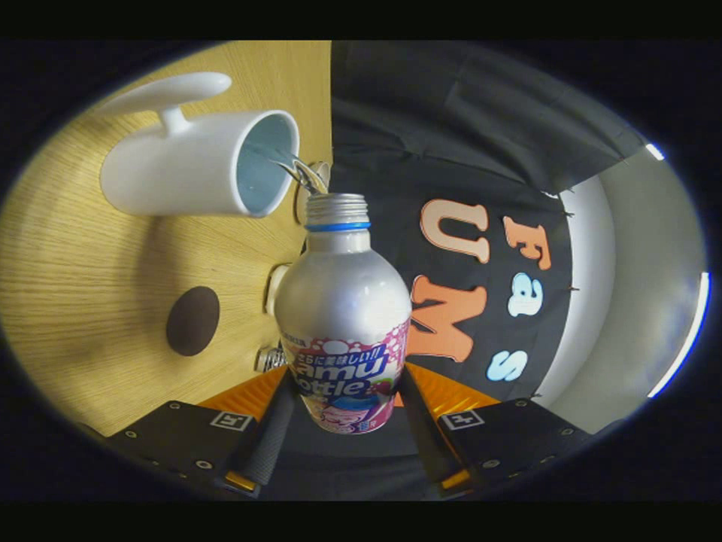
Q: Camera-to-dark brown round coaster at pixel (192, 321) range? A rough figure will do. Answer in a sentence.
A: The camera sees the dark brown round coaster at pixel (192, 321) at a depth of 9in.
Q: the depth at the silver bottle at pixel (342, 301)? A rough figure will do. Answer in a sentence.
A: The silver bottle at pixel (342, 301) sits 4in from the camera.
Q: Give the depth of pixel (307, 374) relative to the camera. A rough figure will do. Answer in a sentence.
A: Measured from the camera, pixel (307, 374) is 4in away.
